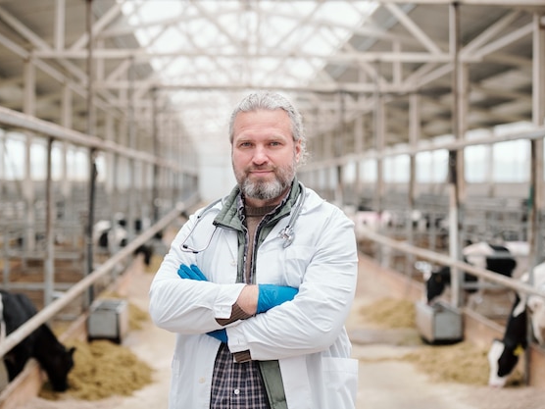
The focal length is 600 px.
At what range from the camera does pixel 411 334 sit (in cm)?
644

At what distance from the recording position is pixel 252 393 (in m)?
1.77

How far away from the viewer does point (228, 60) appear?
55.7 ft

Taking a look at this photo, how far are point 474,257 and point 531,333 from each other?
8.74 ft

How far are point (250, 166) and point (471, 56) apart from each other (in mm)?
6366

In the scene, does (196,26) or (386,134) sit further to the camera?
(386,134)

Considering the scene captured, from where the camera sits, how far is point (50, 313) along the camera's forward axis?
13.2 feet

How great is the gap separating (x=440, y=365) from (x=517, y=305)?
81cm

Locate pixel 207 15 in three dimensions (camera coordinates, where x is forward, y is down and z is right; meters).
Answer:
(9.92, -3.11, -1.07)

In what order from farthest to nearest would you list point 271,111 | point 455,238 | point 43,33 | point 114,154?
point 43,33
point 114,154
point 455,238
point 271,111

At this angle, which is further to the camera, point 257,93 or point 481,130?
point 481,130

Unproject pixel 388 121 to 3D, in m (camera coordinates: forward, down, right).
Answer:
(20.27, -2.79, 3.88)

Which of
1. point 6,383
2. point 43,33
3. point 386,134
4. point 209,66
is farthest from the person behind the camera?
point 386,134

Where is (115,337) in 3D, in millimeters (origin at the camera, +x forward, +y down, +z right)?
(5796, 1286, -1518)

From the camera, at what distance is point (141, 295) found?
8.40m

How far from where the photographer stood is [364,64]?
1053 centimetres

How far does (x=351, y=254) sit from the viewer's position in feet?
6.10

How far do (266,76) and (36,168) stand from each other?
15630 mm

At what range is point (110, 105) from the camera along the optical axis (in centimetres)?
1396

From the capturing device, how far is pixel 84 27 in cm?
1010

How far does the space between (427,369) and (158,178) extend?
696 centimetres

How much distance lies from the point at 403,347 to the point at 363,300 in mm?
2404
